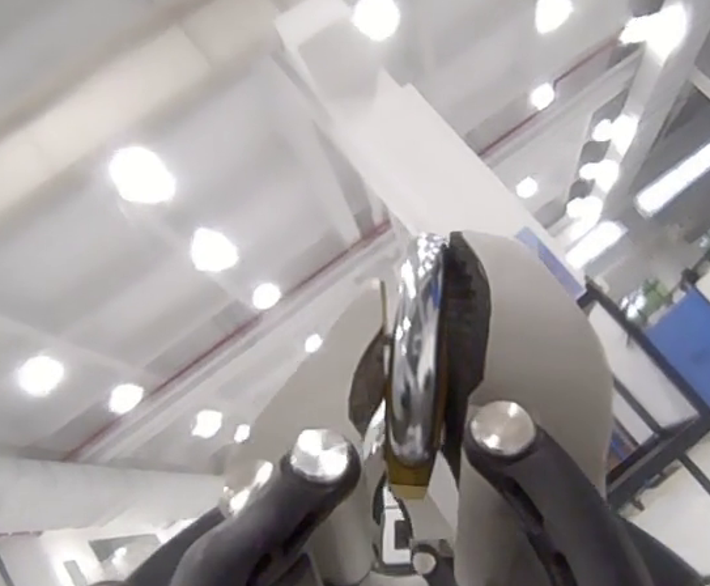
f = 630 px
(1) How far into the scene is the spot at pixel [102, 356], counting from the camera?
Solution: 4.610 m.
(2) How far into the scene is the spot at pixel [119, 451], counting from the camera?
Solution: 5.692 m.
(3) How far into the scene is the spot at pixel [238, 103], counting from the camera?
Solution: 3.526 m.
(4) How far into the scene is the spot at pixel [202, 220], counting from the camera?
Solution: 4.111 m.
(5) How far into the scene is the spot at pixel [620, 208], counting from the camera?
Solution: 5.891 m.
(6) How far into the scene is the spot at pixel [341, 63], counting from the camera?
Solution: 3.098 m.
